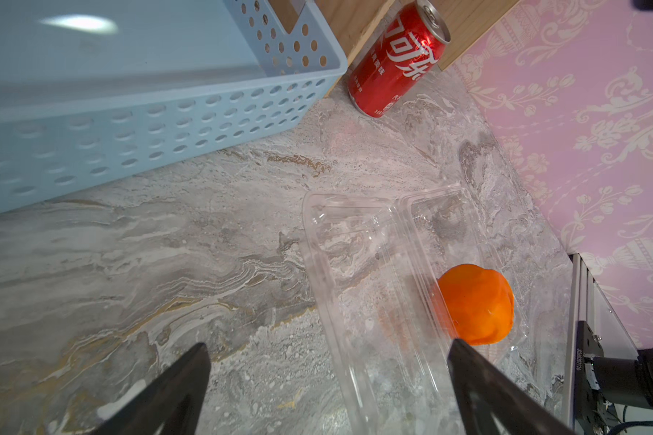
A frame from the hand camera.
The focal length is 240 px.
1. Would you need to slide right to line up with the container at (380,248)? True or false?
True
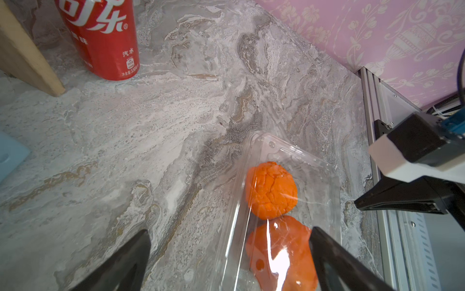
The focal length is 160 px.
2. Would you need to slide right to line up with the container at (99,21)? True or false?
False
